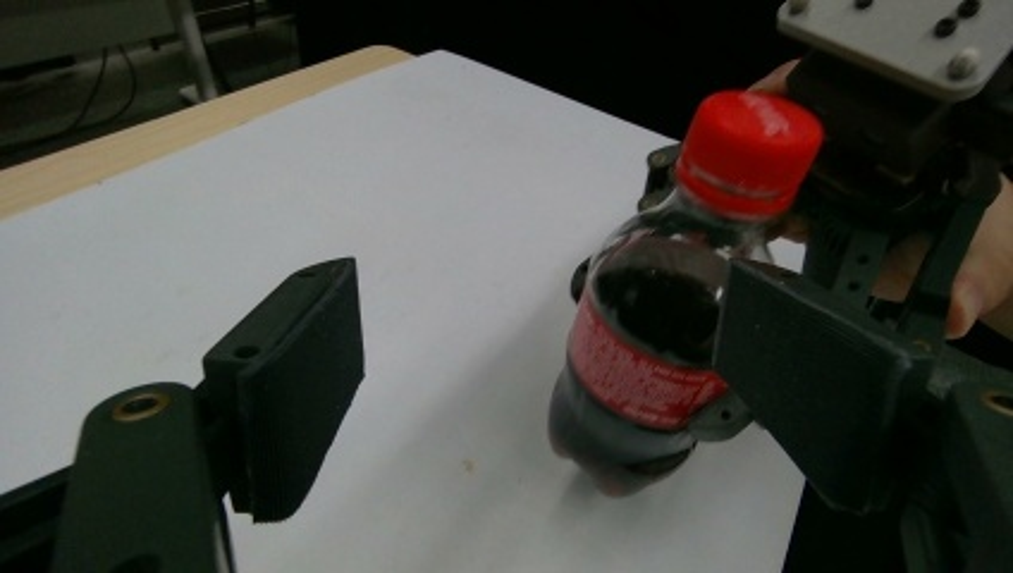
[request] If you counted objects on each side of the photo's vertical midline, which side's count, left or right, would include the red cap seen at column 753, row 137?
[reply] Right.
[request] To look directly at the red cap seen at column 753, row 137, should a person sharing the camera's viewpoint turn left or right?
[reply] Right.
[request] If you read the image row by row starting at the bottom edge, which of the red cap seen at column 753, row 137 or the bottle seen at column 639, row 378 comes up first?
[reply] The bottle.
